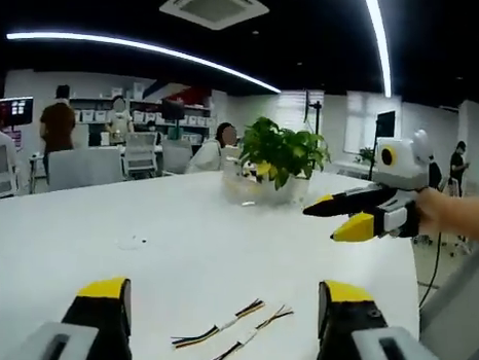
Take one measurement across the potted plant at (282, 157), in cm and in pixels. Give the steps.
Actual size ≈ 30.2 cm
Opposite edges: (243, 145), (314, 168)
Size in pixels = √((314 − 243)² + (168 − 145)²) = 75 px
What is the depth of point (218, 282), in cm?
36.2
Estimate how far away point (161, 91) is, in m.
5.527
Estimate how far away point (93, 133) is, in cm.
439.2
